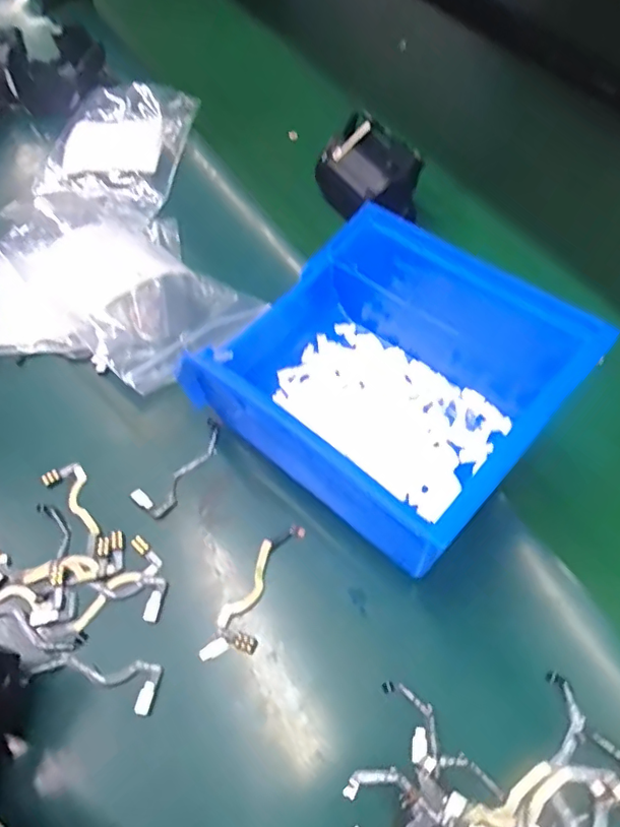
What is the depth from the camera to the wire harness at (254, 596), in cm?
23.3
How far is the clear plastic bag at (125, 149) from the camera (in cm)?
41.1
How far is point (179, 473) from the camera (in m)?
0.26
